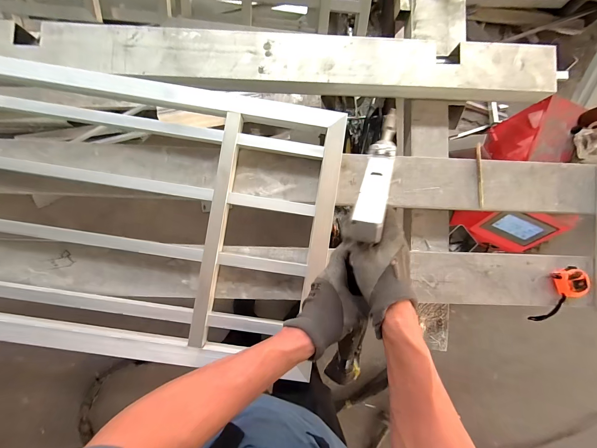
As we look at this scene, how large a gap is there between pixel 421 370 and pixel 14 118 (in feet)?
5.945

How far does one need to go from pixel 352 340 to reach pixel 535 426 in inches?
63.59

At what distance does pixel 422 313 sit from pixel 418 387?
0.466 meters

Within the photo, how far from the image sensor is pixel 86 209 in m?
1.219

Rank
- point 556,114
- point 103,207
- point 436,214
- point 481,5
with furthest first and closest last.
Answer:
point 481,5 → point 103,207 → point 556,114 → point 436,214

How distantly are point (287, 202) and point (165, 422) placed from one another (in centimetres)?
47.1

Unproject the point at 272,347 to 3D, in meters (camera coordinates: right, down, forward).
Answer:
(-0.032, 0.153, 0.339)

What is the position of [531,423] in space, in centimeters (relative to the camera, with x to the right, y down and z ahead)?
(114.1, 97.4, 134.6)

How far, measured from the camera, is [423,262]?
650mm

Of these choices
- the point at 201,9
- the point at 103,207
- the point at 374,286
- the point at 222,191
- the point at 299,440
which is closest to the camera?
the point at 374,286

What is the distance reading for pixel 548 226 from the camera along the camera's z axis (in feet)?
3.498

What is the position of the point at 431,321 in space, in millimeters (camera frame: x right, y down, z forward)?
(341, 251, 704)

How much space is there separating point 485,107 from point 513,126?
0.164 metres

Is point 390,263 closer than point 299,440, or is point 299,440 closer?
point 390,263

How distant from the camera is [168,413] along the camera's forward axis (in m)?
0.275

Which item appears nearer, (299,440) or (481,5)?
(299,440)

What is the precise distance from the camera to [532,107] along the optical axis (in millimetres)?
1196

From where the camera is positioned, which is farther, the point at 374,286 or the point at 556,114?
the point at 556,114

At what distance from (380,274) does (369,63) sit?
583mm

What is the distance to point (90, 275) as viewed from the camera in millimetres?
629

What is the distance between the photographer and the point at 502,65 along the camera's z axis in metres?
0.684

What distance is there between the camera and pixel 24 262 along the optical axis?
63.7cm

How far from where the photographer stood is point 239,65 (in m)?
0.661
